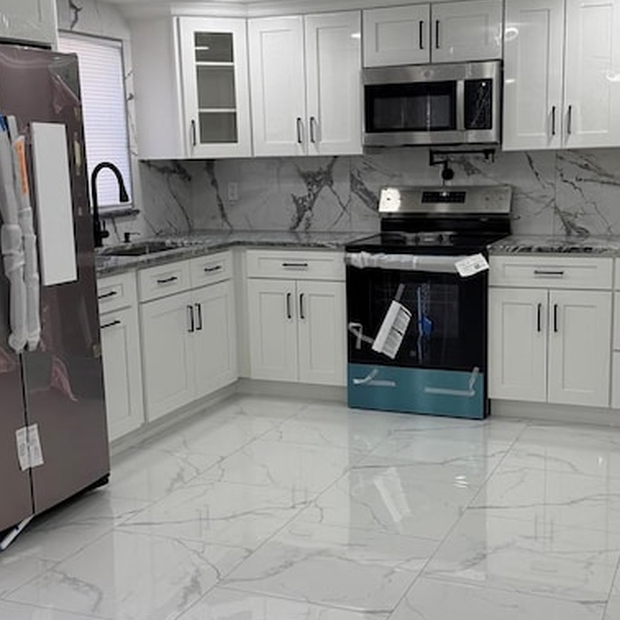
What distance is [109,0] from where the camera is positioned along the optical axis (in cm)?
511

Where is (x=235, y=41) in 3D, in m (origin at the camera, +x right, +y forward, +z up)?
(-0.42, 5.31, 1.53)

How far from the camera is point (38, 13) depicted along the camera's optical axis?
3616 mm

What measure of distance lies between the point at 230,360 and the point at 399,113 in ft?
5.45

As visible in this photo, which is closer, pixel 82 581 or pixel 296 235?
pixel 82 581

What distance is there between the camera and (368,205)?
553cm

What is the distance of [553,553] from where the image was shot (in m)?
3.20

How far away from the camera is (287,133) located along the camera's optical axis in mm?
5320

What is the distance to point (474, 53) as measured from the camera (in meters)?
4.80

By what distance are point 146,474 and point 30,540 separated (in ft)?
2.50

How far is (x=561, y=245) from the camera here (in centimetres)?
458

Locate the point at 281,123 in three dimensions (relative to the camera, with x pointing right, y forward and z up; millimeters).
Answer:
(-162, 5318, 1067)

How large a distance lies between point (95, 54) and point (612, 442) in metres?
3.42

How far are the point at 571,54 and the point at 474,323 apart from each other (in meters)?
1.45

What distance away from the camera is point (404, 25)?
4.93m

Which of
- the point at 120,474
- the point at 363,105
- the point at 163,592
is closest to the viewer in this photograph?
the point at 163,592

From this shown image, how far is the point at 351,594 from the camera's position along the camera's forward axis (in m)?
2.96

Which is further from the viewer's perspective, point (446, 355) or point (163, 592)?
point (446, 355)

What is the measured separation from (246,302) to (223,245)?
1.20 ft

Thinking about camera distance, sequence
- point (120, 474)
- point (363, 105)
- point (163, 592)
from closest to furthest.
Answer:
point (163, 592)
point (120, 474)
point (363, 105)

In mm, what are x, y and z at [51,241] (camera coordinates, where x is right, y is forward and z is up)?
(-950, 3445, 250)

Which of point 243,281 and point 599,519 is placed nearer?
point 599,519

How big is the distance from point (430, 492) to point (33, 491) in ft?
5.17
